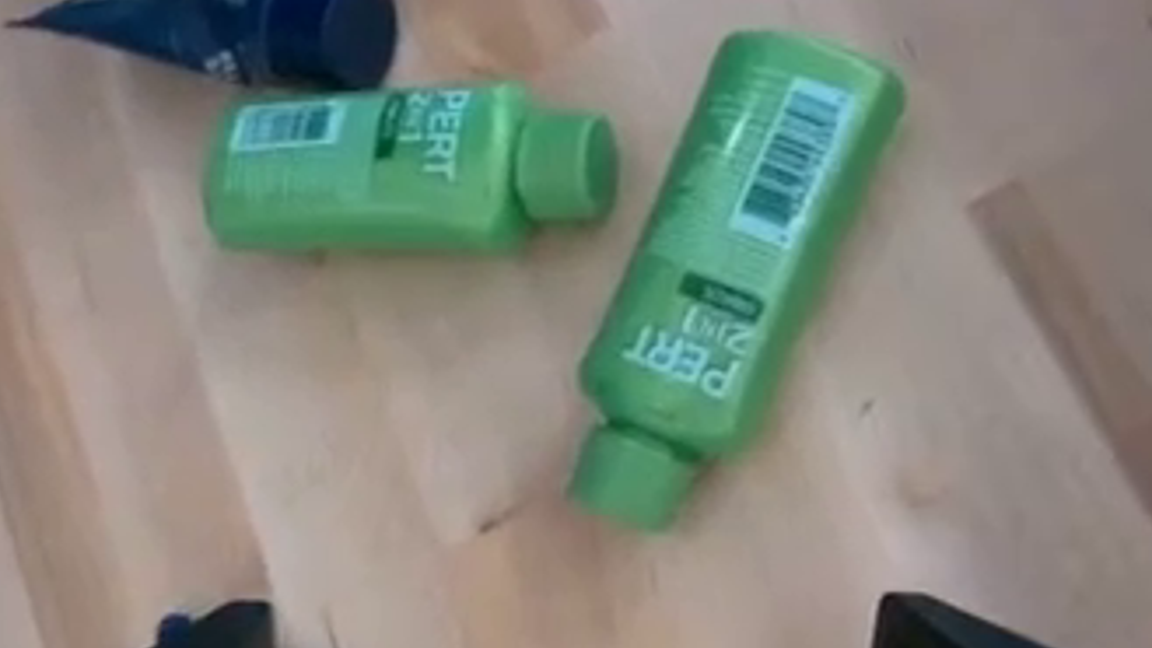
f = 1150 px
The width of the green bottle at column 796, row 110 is 3.5 cm.
